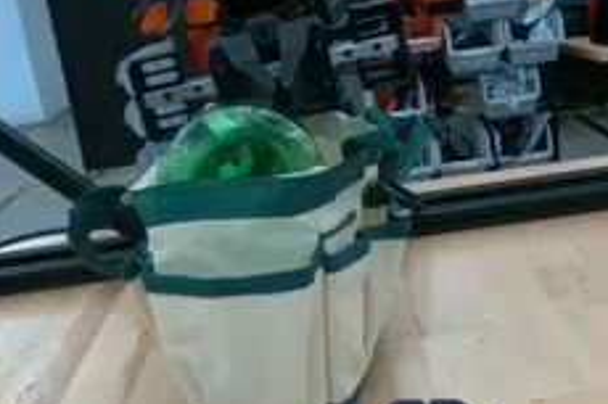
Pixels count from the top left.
width of the green bottle (millimeters) = 37
d(the green bottle at x=239, y=141, the bag at x=263, y=268) (millimeters) = 67
length (the green bottle) (millimeters) = 71
